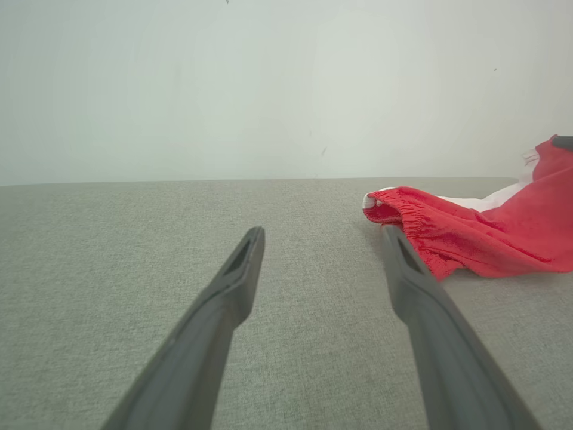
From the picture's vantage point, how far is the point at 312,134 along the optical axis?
62.4 centimetres

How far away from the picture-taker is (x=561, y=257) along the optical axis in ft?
0.849

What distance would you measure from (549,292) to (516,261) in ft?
0.182

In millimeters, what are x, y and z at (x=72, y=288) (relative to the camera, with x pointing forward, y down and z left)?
(248, 59, 171)

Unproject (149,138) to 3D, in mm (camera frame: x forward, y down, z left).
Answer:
(583, -143, 254)

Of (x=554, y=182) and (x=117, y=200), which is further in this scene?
(x=117, y=200)

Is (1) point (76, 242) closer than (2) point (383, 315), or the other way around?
(2) point (383, 315)

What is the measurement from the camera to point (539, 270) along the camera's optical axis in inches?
10.08

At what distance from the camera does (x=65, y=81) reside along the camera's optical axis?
1.721 ft

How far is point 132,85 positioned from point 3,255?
36.6 centimetres

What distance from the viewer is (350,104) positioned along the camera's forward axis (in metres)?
0.607

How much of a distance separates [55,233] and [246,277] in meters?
0.320

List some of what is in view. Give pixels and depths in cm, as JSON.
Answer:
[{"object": "elastic waistband", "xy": [408, 221], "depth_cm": 27.5}]

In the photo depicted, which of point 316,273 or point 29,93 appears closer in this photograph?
point 316,273

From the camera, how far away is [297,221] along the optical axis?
34.2cm

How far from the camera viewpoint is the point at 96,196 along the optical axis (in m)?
0.402

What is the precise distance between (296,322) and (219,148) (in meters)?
0.467

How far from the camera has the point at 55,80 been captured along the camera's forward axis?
522 mm
